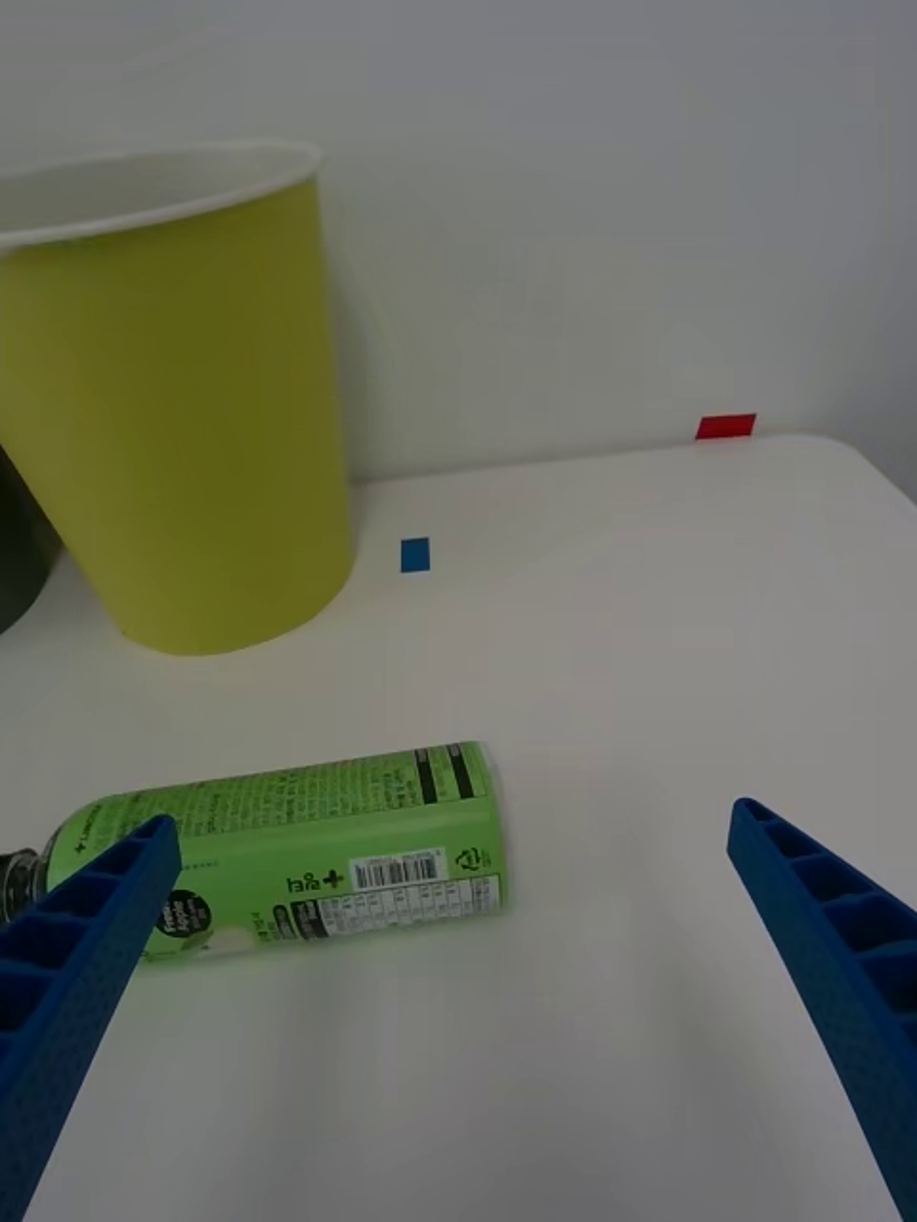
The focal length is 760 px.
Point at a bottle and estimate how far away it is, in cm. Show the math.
Pixel: (428, 833)
Opposite edges: (236, 778), (261, 946)
Size in the image = √((261 − 236)² + (946 − 778)²) = 170 px
Real size ≈ 6.1 cm
Depth = focal length × real size / size in the image = 760 × 6.1 / 170 = 27.3 cm
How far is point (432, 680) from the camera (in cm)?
39.9
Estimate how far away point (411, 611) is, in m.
0.446
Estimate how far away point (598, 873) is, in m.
0.304
